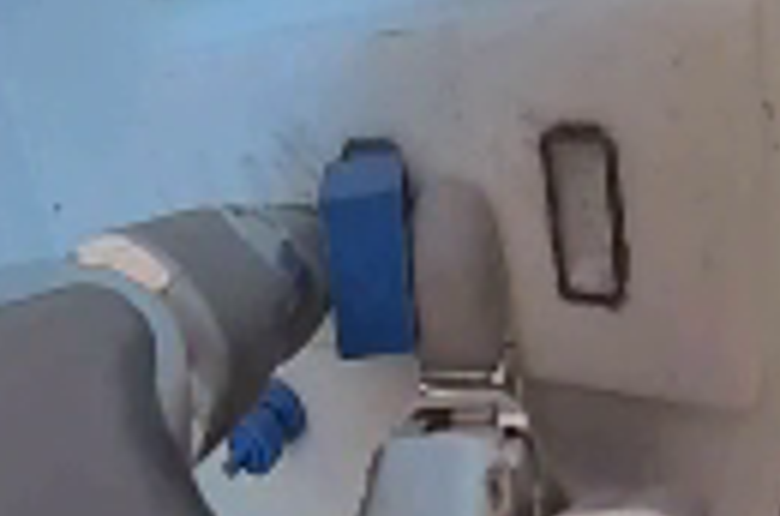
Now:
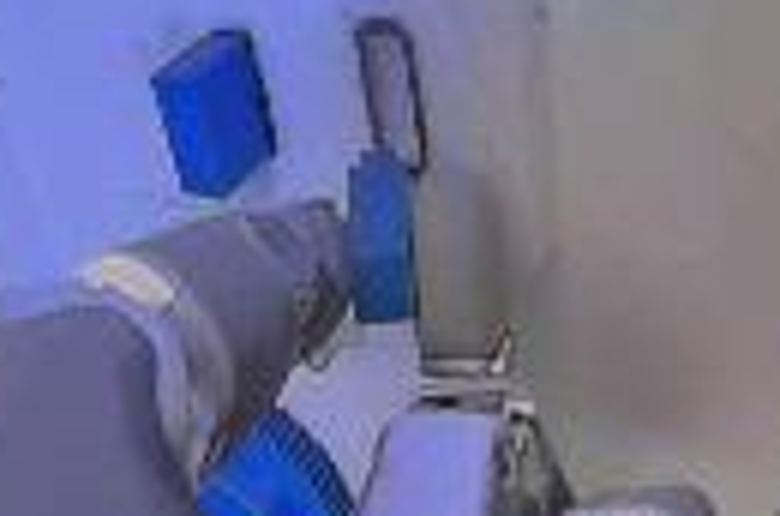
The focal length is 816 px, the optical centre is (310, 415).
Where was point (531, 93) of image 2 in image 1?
[755, 206]
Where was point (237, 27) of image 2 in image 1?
[380, 137]
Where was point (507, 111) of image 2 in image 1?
[728, 228]
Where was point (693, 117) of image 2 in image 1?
out of view
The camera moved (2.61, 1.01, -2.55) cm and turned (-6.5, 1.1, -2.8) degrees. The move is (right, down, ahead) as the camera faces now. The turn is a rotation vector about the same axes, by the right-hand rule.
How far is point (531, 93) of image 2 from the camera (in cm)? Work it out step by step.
In image 1: (755, 206)
Lens distortion: too large to triangulate
Depth ~ 12.8 cm
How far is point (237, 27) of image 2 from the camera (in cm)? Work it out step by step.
In image 1: (380, 137)
Lens distortion: too large to triangulate
Depth ~ 15.4 cm
